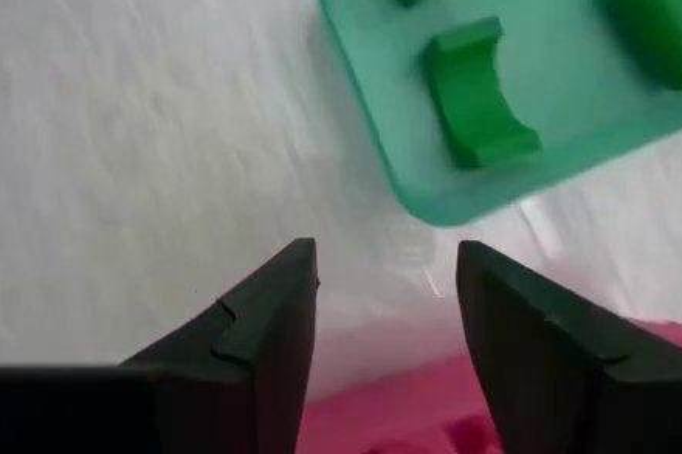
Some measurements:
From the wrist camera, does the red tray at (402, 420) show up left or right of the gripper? Hmm, right.
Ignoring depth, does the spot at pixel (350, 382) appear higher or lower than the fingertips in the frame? In the frame, the spot at pixel (350, 382) appears lower than the fingertips.
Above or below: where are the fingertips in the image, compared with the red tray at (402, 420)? In the image, the fingertips are above the red tray at (402, 420).
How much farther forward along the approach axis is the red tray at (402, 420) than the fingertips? 55mm or so.
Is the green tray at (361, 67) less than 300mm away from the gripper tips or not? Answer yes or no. yes
